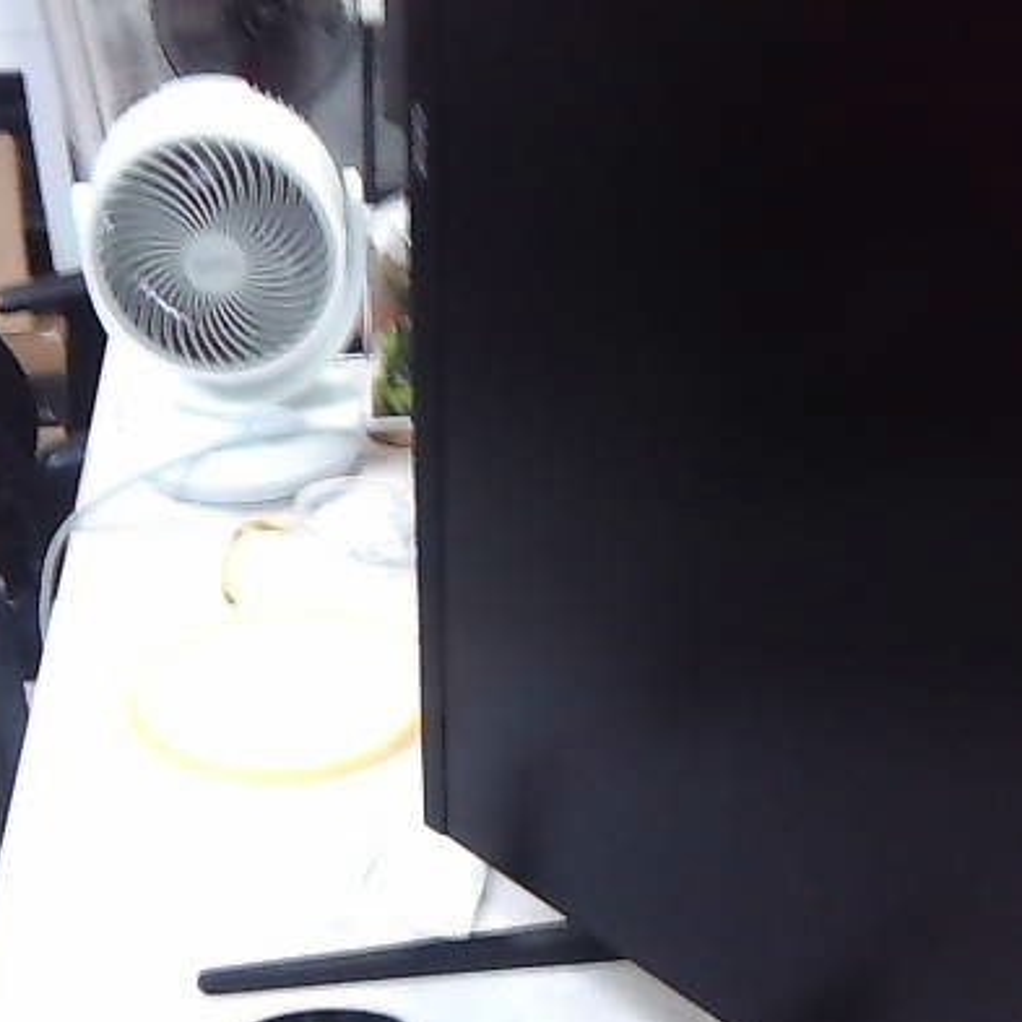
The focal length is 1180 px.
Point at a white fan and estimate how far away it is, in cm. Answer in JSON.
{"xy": [217, 214], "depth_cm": 90.2}
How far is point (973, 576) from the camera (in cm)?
30.8
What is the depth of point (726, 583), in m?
0.369
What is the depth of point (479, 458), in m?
0.429
